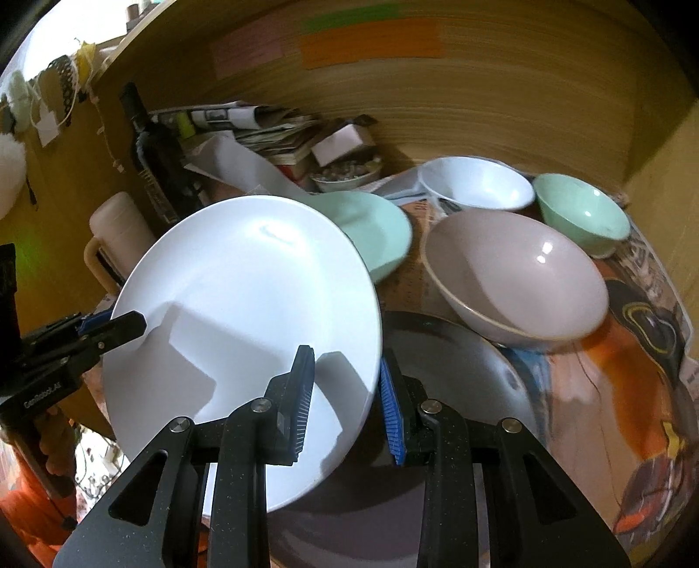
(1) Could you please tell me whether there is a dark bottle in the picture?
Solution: Yes, there is a dark bottle on the left side.
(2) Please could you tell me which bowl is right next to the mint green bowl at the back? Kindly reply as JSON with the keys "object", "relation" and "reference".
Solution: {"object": "white bowl", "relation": "next to", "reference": "mint green bowl"}
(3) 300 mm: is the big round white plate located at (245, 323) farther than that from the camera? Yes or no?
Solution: no
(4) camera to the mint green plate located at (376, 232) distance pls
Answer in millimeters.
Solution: 304
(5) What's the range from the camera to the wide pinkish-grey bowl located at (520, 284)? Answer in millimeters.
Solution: 214
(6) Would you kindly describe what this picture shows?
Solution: A black gripper is in front of a large white plate, with more plates, several bowls, a mug, a bottle and a pile of papers around it in a wood-panelled space.
